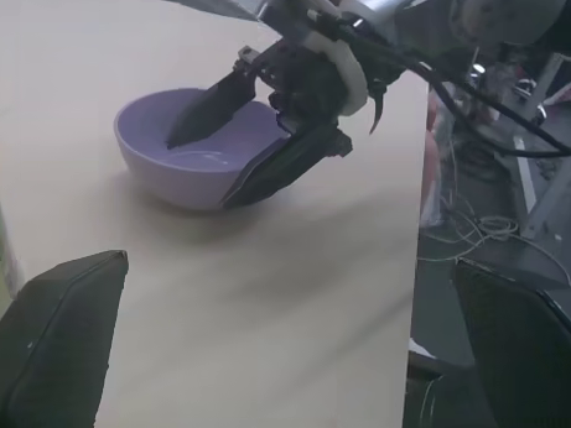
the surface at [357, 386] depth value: 27.1 centimetres
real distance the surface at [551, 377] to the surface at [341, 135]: 25.6 centimetres
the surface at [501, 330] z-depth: 8.3 centimetres
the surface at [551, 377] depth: 7.0 centimetres
